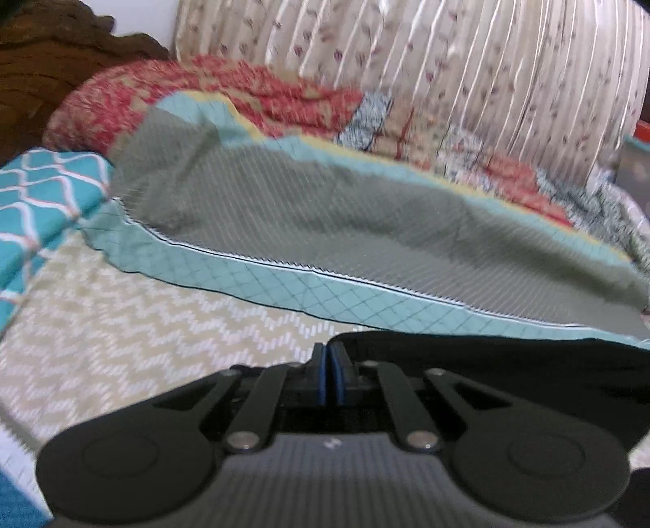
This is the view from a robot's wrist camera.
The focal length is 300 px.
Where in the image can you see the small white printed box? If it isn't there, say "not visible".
not visible
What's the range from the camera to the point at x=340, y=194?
Around 19.7 inches.
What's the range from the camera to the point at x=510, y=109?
Approximately 36.0 inches.
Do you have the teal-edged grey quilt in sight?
yes
